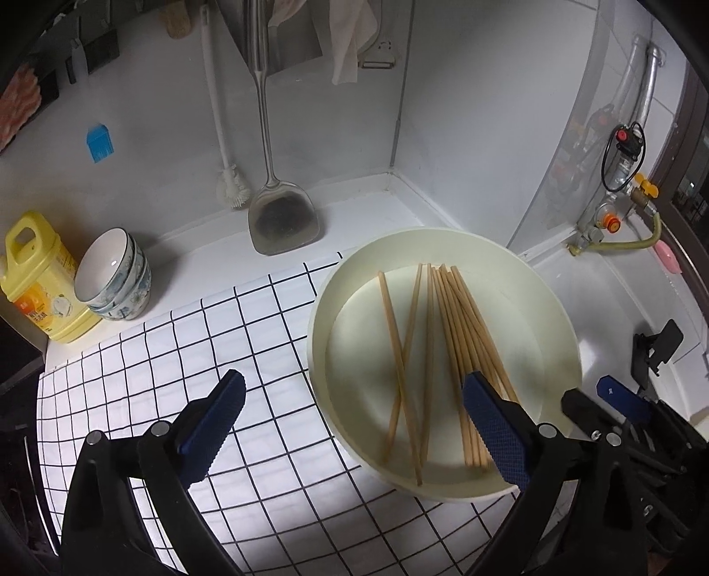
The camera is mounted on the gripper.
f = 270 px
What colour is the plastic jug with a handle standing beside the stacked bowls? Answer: Yellow
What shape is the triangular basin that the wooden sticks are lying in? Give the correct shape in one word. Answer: Round
The spot at [501, 340] is how far from the camera (millimeters)? Answer: 288mm
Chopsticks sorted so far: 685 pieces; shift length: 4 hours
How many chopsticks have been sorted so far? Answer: So far, 685 pieces have been sorted.
Please tell me the depth of the spot at [475, 173] as seen from the camera. Report lengths in millimeters. Answer: 306mm
Range to the checked cloth at [177, 337] (millimeters)? Answer: 284mm
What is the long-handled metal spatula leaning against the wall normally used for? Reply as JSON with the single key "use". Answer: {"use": "stirring and turning food while cooking"}
Find the distance between the checked cloth at [177, 337] and the spot at [184, 261]. Report lengths in millimeters. Answer: 143mm
